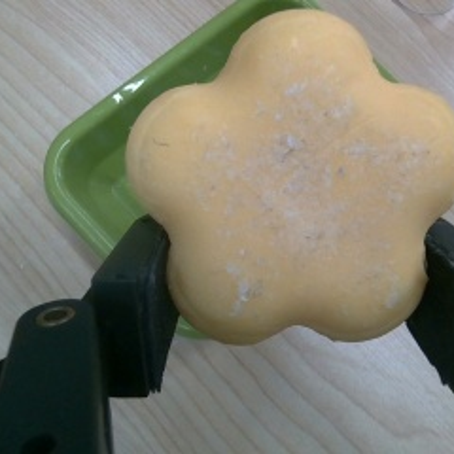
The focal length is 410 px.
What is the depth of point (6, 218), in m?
0.169
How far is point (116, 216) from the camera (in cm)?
16.2
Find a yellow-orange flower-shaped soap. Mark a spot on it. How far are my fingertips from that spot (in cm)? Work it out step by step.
Where the fingertips would meet: pixel (296, 250), depth ≈ 11.2 cm
Yellow-orange flower-shaped soap: pixel (299, 171), depth ≈ 7.0 cm
Forward = object depth - fingertip depth = 7.0 - 11.2 = -4.2 cm
Right of the fingertips ≈ -0.3 cm
Down from the fingertips ≈ -1.6 cm
Total distance = √(forward² + right² + down²) = √((-4.2)² + (-0.3)² + (-1.6)²) = 4.5 cm
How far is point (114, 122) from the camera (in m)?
0.151
